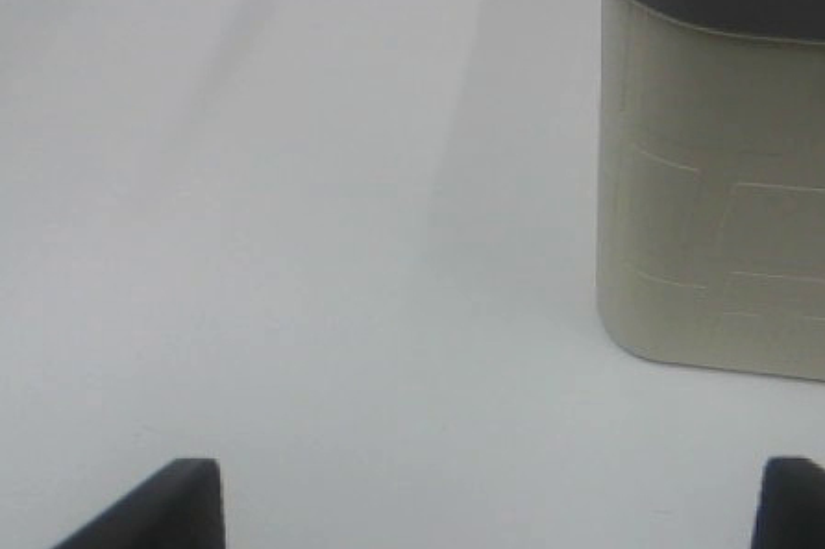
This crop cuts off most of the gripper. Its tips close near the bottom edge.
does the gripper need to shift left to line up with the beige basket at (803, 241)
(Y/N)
N
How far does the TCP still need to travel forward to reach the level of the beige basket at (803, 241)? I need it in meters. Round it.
Roughly 0.22 meters
